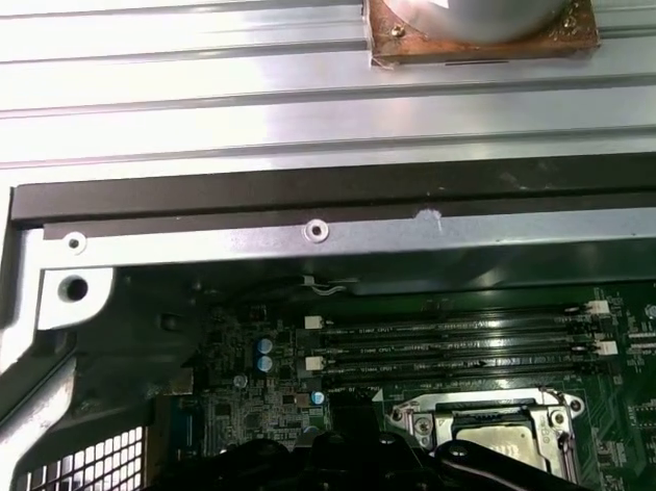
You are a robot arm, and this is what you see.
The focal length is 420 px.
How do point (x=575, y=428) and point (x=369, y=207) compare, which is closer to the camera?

point (x=369, y=207)

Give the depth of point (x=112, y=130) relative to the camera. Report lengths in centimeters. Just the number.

27.6

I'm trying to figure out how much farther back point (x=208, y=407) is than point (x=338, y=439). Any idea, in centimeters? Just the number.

10.7

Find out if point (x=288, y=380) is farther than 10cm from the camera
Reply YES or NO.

YES

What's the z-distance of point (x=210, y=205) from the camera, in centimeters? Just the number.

8.4

